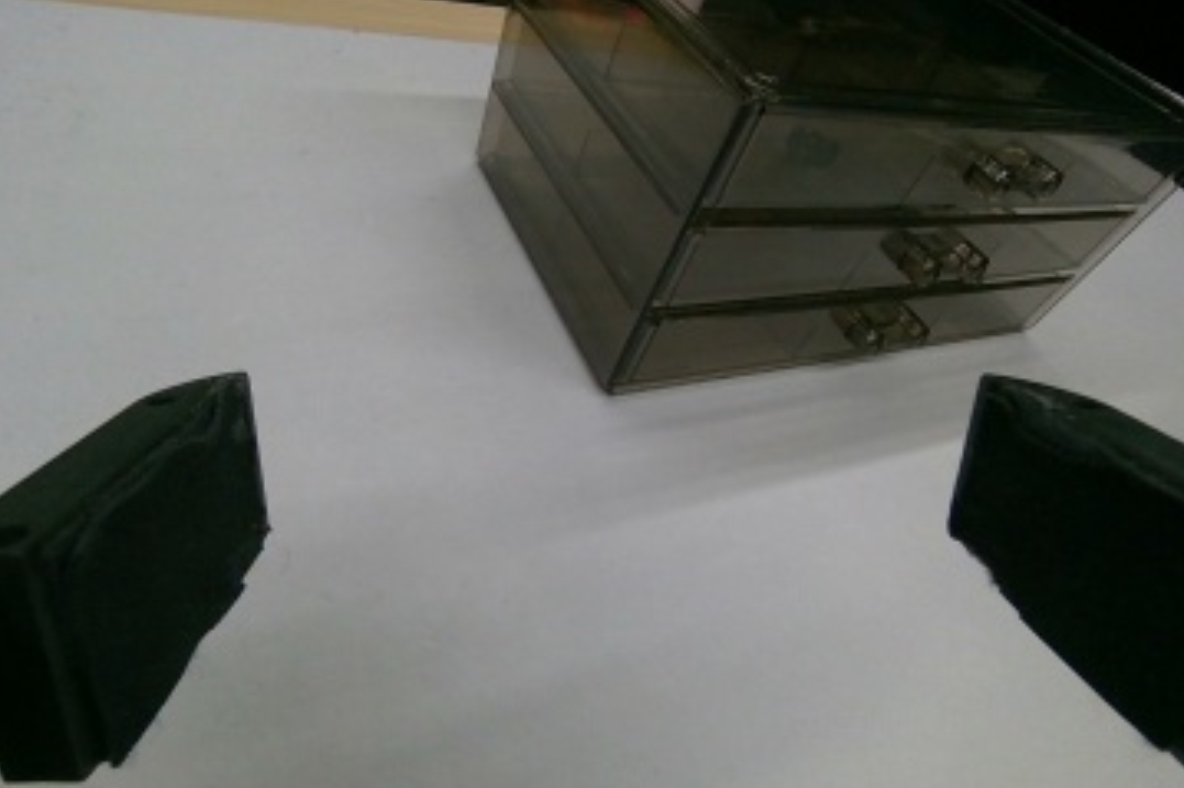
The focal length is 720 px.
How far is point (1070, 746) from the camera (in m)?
0.20
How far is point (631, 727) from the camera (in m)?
0.17
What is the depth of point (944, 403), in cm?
28.2
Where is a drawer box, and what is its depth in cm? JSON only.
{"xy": [783, 196], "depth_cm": 19.1}
